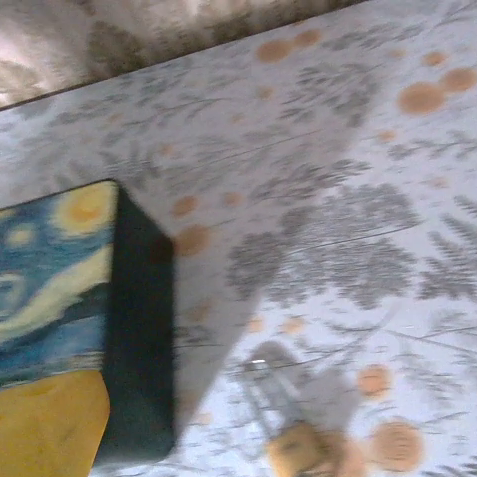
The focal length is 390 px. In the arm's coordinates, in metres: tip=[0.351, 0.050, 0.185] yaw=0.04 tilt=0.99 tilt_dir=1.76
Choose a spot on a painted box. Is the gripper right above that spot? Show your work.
Painted box: at (45, 269)
Going straight down, the gripper lands at: (367, 436)
Error right in the picture ≈ -0.181 m
Error up in the picture ≈ 0.094 m
Picture right, in the arm's axes = (cos(yaw), sin(yaw)) = (cos(0.04), sin(0.04)) = (0.999, 0.040)
Picture up, in the arm's axes = (-sin(yaw), cos(yaw)) = (-0.040, 0.999)
Move = error right · picture right + error up · picture up = -0.181 · (0.999, 0.040) + 0.094 · (-0.040, 0.999) = (-0.185, 0.087) m
Target = tip + move = (0.351, 0.050) + (-0.185, 0.087) = (0.166, 0.137) m
Length of the move = √((-0.185)² + 0.087²) = 0.204 m
Lined up (within 0.02 m)? 0.204 ≥ 0.02, so no
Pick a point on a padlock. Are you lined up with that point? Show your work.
Padlock: at (295, 452)
Going straight down, the gripper lands at: (367, 436)
Error right in the picture ≈ -0.042 m
Error up in the picture ≈ -0.007 m
Picture right, in the arm's axes = (cos(yaw), sin(yaw)) = (cos(0.04), sin(0.04)) = (0.999, 0.040)
Picture up, in the arm's axes = (-sin(yaw), cos(yaw)) = (-0.040, 0.999)
Move = error right · picture right + error up · picture up = -0.042 · (0.999, 0.040) + (-0.007) · (-0.040, 0.999) = (-0.042, -0.009) m
Target = tip + move = (0.351, 0.050) + (-0.042, -0.009) = (0.309, 0.041) m
Length of the move = √((-0.042)² + (-0.009)²) = 0.043 m
Lined up (within 0.02 m)? 0.043 ≥ 0.02, so no
